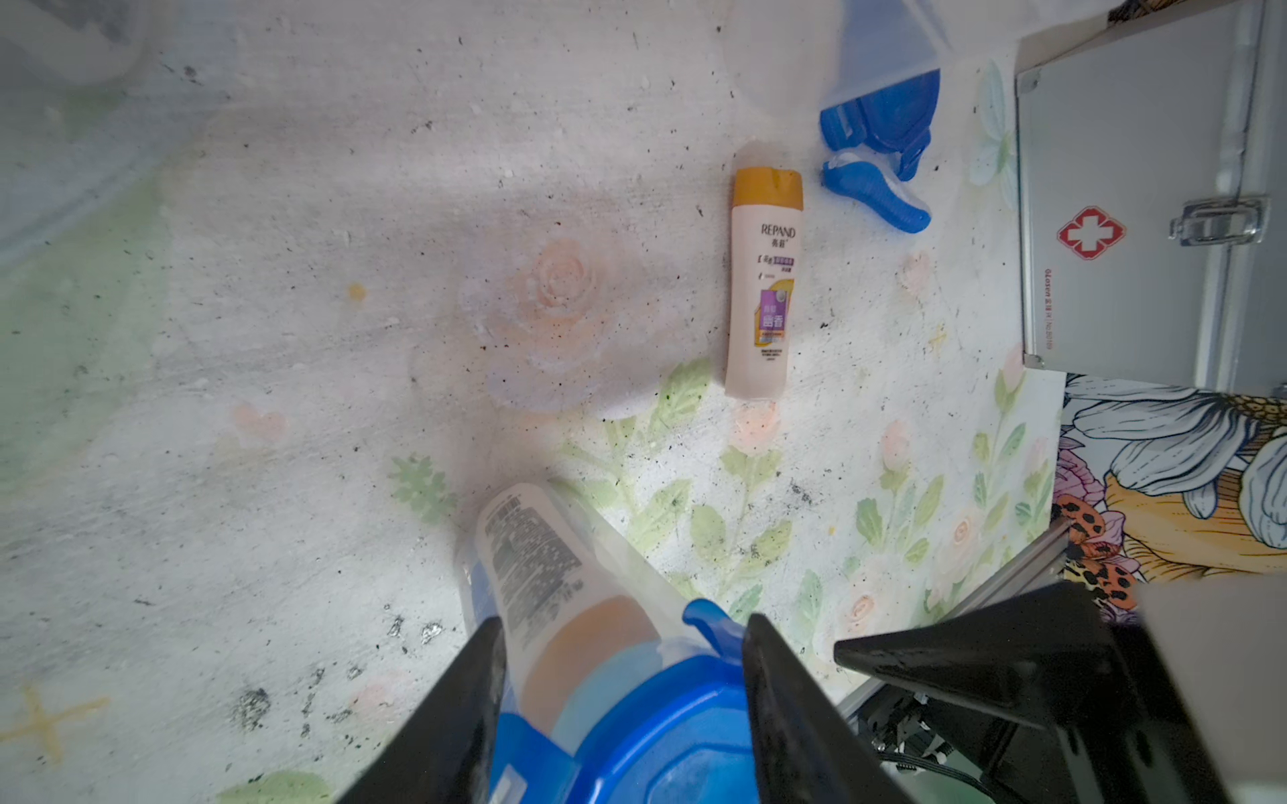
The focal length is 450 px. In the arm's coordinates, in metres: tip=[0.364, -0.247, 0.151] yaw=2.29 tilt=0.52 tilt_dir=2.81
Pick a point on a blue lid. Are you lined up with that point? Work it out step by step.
Blue lid: pixel (667, 746)
Spot straight below the gripper: (499, 442)
Error right in the image ≈ 0.007 m
Error up in the image ≈ -0.024 m
Image right, in the arm's axes = (cos(yaw), sin(yaw)) = (cos(2.29), sin(2.29)) = (-0.659, 0.752)
Image up, in the arm's axes = (-sin(yaw), cos(yaw)) = (-0.752, -0.659)
Move = error right · image right + error up · image up = 0.007 · (-0.659, 0.752) + (-0.024) · (-0.752, -0.659) = (0.013, 0.021) m
New position = tip + move = (0.364, -0.247) + (0.013, 0.021) = (0.377, -0.226) m
Distance to move = √(0.013² + 0.021²) = 0.025 m
Lined up (within 0.02 m)? 0.025 ≥ 0.02, so no
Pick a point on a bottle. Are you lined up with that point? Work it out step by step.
Bottle: pixel (766, 191)
Spot straight below the gripper: (499, 442)
Error right in the image ≈ 0.145 m
Error up in the image ≈ 0.114 m
Image right, in the arm's axes = (cos(yaw), sin(yaw)) = (cos(2.29), sin(2.29)) = (-0.659, 0.752)
Image up, in the arm's axes = (-sin(yaw), cos(yaw)) = (-0.752, -0.659)
Move = error right · image right + error up · image up = 0.145 · (-0.659, 0.752) + 0.114 · (-0.752, -0.659) = (-0.181, 0.034) m
New position = tip + move = (0.364, -0.247) + (-0.181, 0.034) = (0.183, -0.213) m
Distance to move = √((-0.181)² + 0.034²) = 0.184 m
Lined up (within 0.02 m)? 0.184 ≥ 0.02, so no
